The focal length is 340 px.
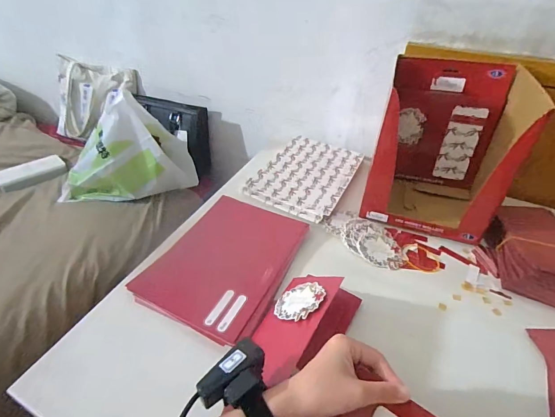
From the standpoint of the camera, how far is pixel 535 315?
1.662 ft

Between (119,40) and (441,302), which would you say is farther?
(119,40)

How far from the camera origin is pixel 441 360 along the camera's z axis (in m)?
0.449

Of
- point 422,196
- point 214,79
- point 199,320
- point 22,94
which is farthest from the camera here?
point 22,94

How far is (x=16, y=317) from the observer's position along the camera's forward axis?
1.833 feet

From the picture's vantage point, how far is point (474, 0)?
634mm

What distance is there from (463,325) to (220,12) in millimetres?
823

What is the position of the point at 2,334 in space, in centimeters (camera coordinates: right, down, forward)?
(-46.3, 21.1, 53.5)

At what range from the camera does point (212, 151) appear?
100.1cm

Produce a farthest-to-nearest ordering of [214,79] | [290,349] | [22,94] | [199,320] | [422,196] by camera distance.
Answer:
[22,94] → [214,79] → [422,196] → [199,320] → [290,349]

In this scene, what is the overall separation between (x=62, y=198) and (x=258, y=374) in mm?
734

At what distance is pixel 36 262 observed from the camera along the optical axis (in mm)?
633

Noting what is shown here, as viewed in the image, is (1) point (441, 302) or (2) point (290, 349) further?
(1) point (441, 302)

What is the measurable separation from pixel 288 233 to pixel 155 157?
0.384 meters

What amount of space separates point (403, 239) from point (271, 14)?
588 mm

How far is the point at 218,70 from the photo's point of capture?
0.898 m

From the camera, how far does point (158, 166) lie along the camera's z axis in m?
0.779

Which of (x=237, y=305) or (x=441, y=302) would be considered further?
(x=441, y=302)

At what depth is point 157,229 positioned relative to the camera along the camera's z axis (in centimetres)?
77.8

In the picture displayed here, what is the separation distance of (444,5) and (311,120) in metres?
0.352

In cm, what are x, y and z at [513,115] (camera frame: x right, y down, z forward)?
(39.6, -15.7, 60.9)

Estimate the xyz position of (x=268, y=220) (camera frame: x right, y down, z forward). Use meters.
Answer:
(-0.017, 0.022, 0.602)

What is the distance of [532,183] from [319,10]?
0.585m
